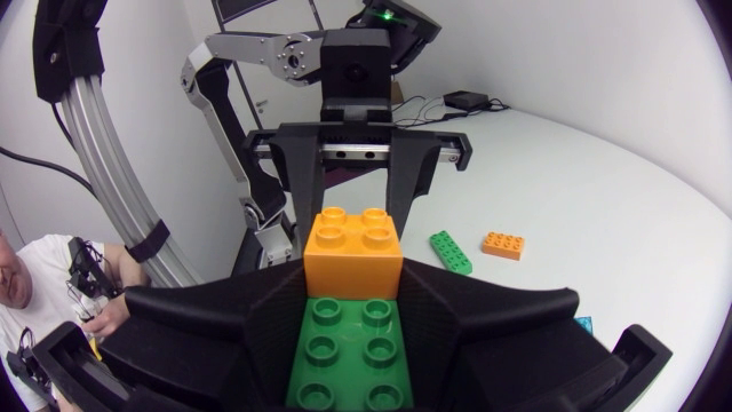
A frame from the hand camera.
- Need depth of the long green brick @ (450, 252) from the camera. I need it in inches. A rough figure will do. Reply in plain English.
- Seen from the camera, the long green brick @ (450, 252) lies at a depth of 15 inches.
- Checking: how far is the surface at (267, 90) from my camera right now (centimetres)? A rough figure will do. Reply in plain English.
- The distance between the lens and the surface at (267, 90) is 259 centimetres.
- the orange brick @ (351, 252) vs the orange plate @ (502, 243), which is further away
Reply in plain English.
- When the orange brick @ (351, 252) and the orange plate @ (502, 243) are compared by camera distance, the farther is the orange plate.
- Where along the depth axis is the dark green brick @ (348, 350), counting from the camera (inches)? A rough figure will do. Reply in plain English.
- The z-distance from the camera to the dark green brick @ (348, 350) is 3 inches.
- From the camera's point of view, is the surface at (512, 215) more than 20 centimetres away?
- yes
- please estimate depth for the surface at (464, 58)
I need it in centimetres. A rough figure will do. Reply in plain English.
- The camera is separated from the surface at (464, 58) by 109 centimetres.
